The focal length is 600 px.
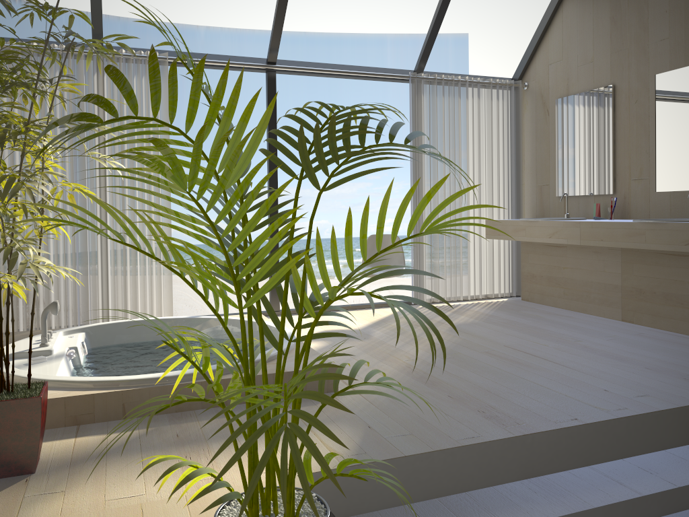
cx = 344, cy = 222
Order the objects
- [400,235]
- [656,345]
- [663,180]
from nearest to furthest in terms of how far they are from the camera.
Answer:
[656,345] < [663,180] < [400,235]

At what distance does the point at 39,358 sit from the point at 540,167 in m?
4.42

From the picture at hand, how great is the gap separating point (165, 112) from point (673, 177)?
12.4 feet

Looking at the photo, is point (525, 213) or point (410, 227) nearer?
point (410, 227)

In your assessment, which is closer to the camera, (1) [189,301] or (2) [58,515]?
(2) [58,515]

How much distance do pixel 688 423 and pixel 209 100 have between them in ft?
8.22

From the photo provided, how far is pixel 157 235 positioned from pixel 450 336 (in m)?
3.28

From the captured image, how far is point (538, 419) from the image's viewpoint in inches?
96.9

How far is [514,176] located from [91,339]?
3937 millimetres

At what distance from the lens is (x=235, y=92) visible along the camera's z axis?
3.33ft

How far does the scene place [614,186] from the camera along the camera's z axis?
15.6ft

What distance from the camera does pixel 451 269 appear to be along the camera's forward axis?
5.47 metres

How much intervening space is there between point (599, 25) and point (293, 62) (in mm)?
2546

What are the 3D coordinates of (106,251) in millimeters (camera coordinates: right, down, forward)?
(-1761, 212, 4411)

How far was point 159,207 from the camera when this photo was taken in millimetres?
1011

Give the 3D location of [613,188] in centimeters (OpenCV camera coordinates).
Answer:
(215, -27, 476)

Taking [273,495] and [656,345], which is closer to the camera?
[273,495]

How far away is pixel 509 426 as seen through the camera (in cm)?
239

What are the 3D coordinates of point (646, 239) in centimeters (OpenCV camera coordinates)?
(195, 11, 385)

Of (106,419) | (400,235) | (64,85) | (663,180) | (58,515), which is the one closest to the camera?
(58,515)

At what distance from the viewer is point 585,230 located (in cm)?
435

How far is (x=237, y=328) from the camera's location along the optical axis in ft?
13.1

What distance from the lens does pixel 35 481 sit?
1.95 metres
